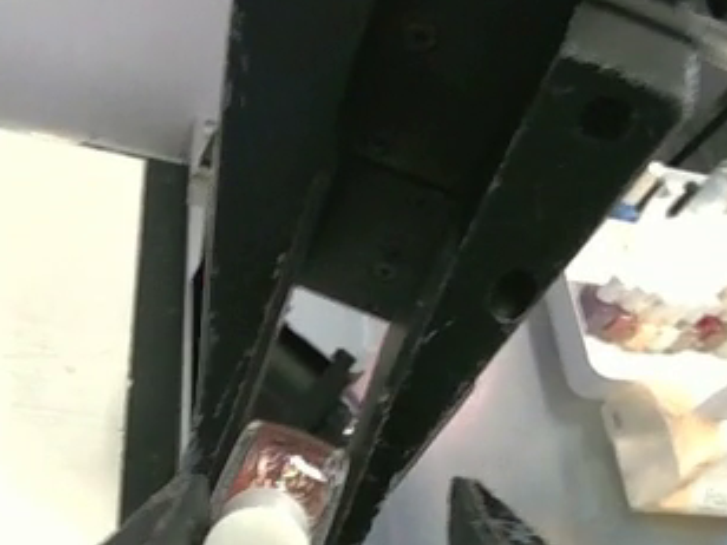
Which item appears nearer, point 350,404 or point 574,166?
point 574,166

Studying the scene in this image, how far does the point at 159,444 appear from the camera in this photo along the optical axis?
2.015 ft

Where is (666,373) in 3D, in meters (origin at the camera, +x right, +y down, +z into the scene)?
(0.267, 0.090, 0.818)

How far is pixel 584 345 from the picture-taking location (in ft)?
2.55

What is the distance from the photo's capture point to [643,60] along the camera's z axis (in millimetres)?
144

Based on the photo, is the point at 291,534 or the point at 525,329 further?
the point at 525,329

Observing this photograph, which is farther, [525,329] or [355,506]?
[525,329]

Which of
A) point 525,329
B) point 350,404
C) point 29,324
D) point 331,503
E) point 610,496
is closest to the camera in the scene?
point 331,503

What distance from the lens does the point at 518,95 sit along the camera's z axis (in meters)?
0.16

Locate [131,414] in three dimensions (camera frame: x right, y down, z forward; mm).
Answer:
(-158, 96, 620)

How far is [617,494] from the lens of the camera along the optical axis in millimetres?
745

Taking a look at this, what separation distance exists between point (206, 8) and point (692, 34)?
2.038 feet

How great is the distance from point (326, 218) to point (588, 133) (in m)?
0.06

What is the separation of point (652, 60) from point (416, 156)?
4.6 centimetres

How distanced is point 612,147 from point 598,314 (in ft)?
2.26

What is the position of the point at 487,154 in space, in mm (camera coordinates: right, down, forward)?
(22, -21, 170)

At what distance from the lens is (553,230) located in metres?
0.16

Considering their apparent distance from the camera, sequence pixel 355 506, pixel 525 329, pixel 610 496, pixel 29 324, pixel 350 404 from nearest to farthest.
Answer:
pixel 355 506
pixel 350 404
pixel 29 324
pixel 610 496
pixel 525 329

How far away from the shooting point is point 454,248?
0.16 metres

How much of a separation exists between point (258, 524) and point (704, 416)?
0.66m

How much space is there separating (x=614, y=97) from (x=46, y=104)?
2.334 feet

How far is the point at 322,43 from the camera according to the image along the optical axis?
0.15m

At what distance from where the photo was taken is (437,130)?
169mm
